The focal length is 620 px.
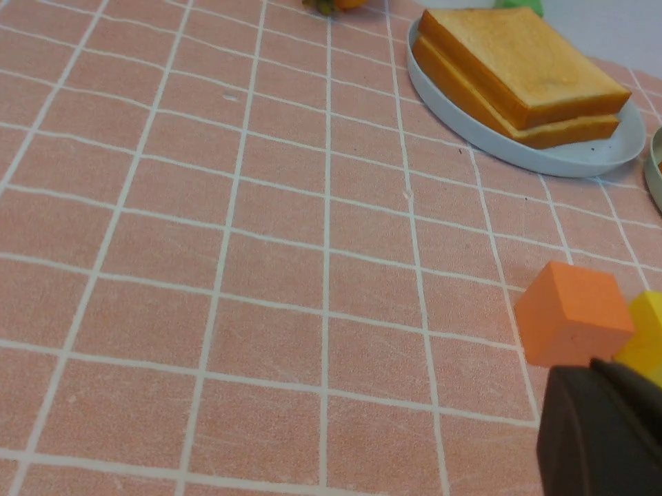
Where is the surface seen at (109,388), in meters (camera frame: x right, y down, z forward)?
(-0.075, 0.048, 0.214)

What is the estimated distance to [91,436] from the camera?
0.200 meters

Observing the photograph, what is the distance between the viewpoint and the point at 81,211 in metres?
0.265

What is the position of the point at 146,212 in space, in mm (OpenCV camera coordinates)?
(-82, -16, 281)

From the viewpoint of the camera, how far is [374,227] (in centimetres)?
31.6

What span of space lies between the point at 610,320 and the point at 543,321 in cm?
2.7

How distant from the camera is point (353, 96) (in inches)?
15.62

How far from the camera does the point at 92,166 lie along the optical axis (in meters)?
0.285

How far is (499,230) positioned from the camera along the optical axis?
1.129 feet

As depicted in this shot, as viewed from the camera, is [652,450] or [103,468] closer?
[652,450]

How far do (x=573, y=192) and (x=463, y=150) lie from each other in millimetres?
76

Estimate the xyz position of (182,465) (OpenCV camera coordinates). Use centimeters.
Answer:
(-4.8, 7.1, 20.4)

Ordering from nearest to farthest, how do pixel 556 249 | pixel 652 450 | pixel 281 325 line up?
1. pixel 652 450
2. pixel 281 325
3. pixel 556 249

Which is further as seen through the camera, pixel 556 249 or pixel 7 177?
pixel 556 249

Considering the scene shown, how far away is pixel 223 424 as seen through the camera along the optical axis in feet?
0.714

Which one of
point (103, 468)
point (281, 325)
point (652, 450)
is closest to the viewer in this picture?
point (652, 450)

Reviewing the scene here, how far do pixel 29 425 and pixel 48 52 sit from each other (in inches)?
8.43

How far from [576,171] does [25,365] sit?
324 mm

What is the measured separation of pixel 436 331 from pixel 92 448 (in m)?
0.150

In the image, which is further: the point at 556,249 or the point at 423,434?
the point at 556,249

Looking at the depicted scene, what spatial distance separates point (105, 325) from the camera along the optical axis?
0.230 meters

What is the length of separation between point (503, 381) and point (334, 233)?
105 millimetres

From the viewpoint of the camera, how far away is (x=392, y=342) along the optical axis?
26.8 centimetres
